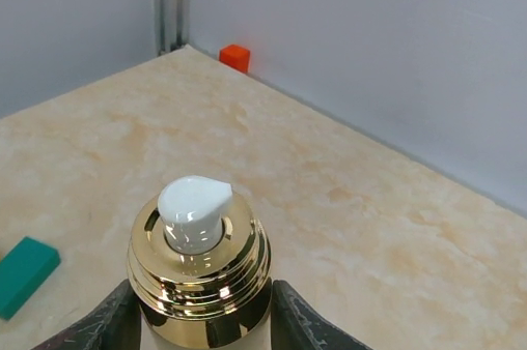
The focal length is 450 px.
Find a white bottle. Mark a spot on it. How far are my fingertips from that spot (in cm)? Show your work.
Where the fingertips would meet: pixel (209, 291), depth: about 14.9 cm
White bottle: pixel (197, 263), depth: about 11.5 cm
Ahead = object depth - fingertip depth = 11.5 - 14.9 = -3.4 cm
Right of the fingertips: about -0.2 cm
Down from the fingertips: about -1.2 cm
Distance = sqrt(ahead^2 + right^2 + down^2) = sqrt((-3.4)^2 + (-0.2)^2 + (-1.2)^2) = 3.6 cm
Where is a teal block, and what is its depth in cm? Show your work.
Pixel: (2, 291)
Edges: (0, 260), (33, 293)
Size in the image = sqrt((33 - 0)^2 + (293 - 260)^2) = 47 px
Actual size: about 2.8 cm
Distance = focal length * actual size / size in the image = 450 * 2.8 / 47 = 26.8 cm
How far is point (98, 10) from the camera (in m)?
0.47
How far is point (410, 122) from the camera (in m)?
0.42
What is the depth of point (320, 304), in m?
0.28
